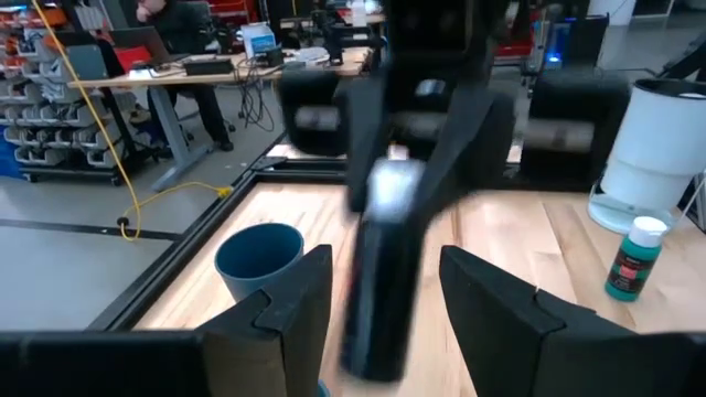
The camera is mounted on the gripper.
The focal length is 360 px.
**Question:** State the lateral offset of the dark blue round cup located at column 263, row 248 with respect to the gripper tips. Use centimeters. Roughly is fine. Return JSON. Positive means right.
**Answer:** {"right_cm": -11}

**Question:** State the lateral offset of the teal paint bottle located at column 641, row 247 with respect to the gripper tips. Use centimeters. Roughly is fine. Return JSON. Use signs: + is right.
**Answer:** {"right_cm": 29}

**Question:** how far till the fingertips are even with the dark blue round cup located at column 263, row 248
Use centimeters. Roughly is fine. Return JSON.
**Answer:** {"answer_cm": 24}

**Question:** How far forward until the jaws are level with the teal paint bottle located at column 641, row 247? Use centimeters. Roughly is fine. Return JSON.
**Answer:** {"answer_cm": 24}

